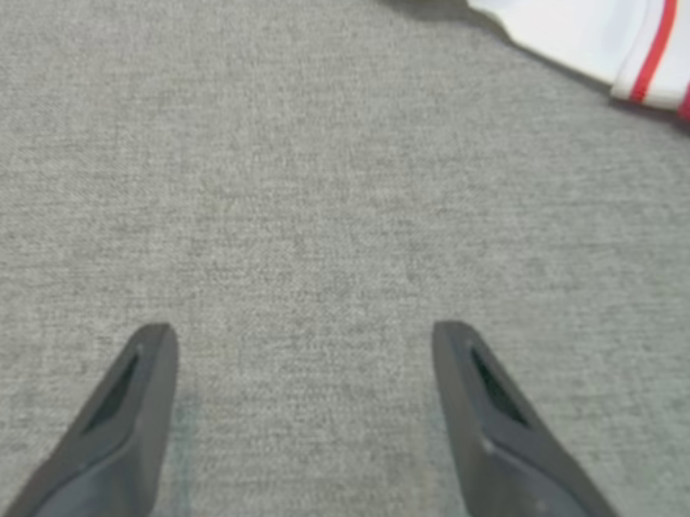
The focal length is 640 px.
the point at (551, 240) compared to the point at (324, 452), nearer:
The point at (324, 452).
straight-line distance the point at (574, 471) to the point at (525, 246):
71mm.
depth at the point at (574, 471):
73mm.
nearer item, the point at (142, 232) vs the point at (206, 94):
The point at (142, 232).
